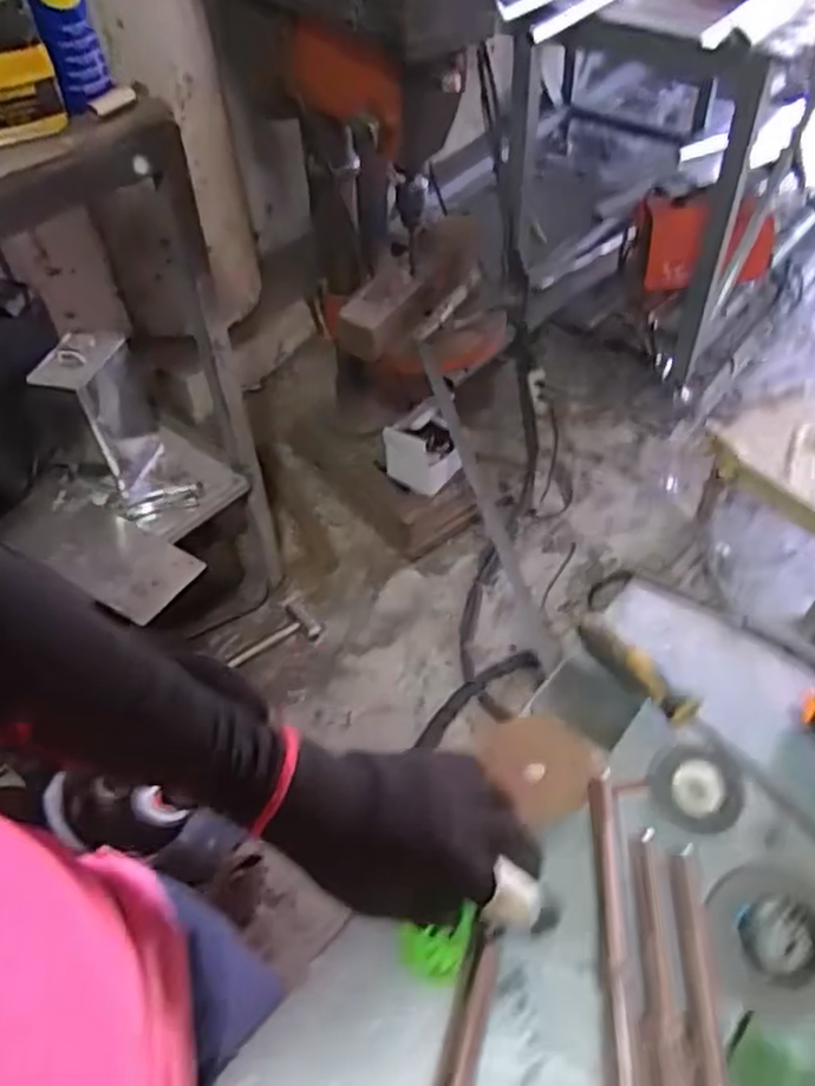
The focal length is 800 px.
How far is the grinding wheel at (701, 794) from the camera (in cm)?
58.7
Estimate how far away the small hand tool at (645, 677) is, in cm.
63.1
